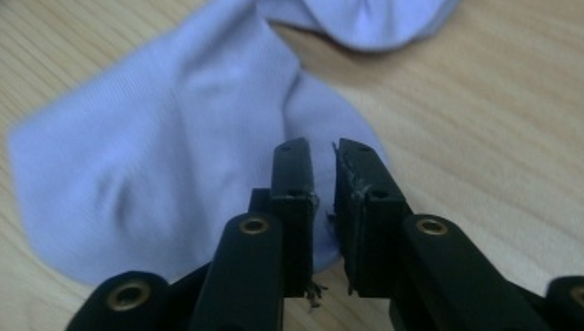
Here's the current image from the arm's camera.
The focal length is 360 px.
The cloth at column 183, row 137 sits 10.5 cm from the camera.
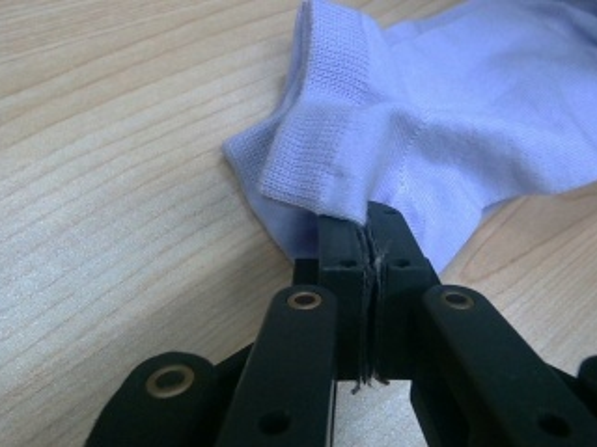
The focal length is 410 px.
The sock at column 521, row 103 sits 14.0 cm from the camera.
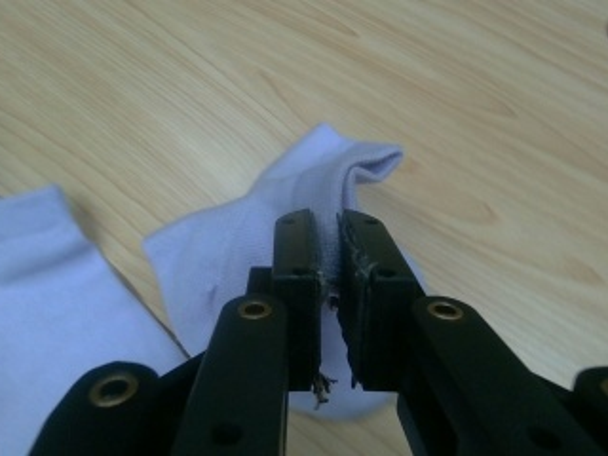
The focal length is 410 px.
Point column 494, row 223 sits 19.5 cm from the camera.
